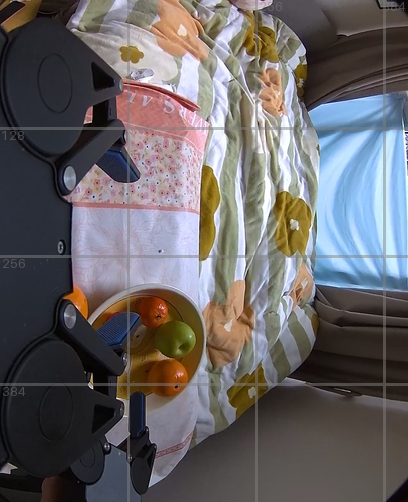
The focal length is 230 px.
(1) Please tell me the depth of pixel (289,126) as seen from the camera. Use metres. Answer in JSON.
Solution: {"answer_m": 0.876}
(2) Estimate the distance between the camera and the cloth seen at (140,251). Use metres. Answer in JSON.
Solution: {"answer_m": 0.296}
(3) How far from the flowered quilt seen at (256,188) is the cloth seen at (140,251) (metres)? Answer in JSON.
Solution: {"answer_m": 0.554}
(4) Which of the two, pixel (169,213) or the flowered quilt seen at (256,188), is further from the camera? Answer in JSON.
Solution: {"answer": "flowered quilt seen at (256,188)"}
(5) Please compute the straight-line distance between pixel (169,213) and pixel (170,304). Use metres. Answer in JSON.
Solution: {"answer_m": 0.126}
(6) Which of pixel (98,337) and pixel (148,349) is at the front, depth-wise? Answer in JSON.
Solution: {"answer": "pixel (98,337)"}
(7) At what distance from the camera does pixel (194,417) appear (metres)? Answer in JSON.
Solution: {"answer_m": 0.386}
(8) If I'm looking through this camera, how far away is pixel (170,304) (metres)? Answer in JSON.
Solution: {"answer_m": 0.312}
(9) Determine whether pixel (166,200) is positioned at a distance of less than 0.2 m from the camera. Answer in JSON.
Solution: {"answer": false}
